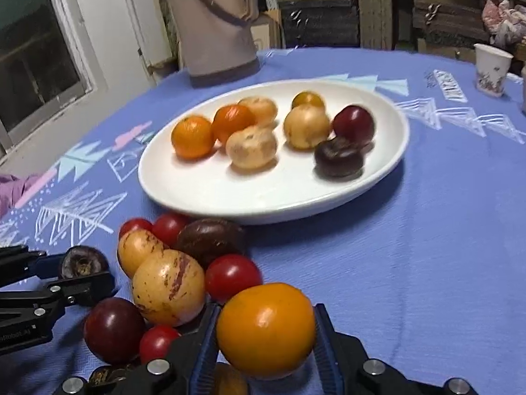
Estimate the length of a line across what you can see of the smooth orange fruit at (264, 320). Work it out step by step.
Actual size ≈ 3.6 cm
Endpoints: (258, 285), (274, 378)
Apparent size = √((274 - 258)² + (378 - 285)²) = 94 px
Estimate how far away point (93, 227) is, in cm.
26.1
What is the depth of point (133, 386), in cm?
6.5
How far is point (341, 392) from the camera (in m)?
0.069
